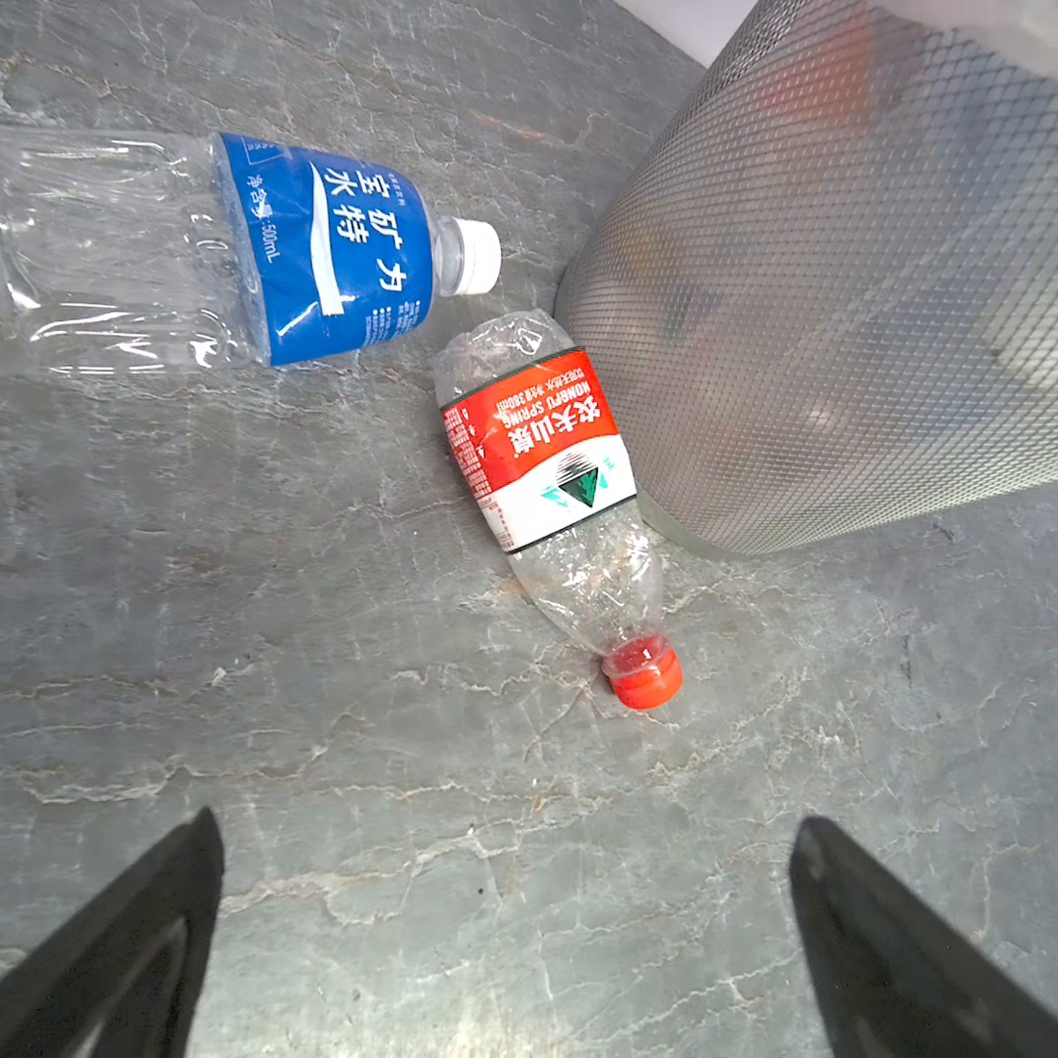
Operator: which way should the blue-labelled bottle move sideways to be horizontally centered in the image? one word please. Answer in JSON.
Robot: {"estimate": "right"}
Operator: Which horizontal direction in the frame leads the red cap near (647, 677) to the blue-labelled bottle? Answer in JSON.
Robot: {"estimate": "left"}
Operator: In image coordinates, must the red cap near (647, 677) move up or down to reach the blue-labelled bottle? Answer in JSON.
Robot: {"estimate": "up"}
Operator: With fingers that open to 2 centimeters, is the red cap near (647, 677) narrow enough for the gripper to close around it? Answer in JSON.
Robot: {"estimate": false}
